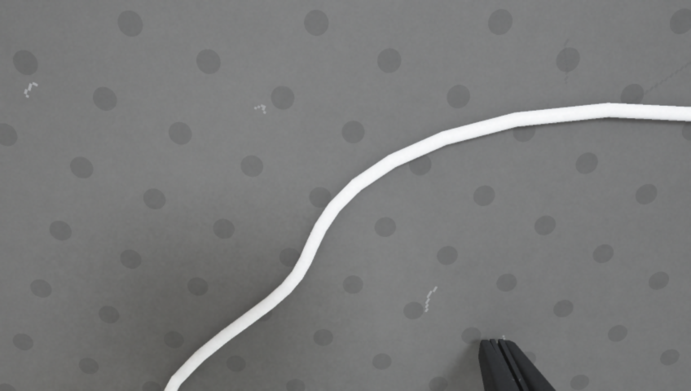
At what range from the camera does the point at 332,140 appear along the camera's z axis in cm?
12.1

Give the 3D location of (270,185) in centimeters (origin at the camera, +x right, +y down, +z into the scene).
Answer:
(-1.9, -0.3, 12.5)

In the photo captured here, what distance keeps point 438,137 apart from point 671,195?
0.06m

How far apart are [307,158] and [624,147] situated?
79 mm

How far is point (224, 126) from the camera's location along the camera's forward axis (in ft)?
0.39

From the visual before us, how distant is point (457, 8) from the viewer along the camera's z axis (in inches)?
4.40

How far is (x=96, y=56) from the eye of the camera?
114 mm

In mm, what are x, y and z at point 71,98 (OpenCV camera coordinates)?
(-65, -23, 117)

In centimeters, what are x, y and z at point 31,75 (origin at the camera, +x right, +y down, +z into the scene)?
(-7.3, -2.8, 11.5)

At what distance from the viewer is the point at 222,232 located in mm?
129

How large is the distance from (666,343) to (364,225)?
9.6cm

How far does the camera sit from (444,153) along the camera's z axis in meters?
0.12

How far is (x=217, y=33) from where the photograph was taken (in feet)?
0.37

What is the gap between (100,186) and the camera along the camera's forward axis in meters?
0.12

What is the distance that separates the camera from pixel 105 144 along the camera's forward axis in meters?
0.12
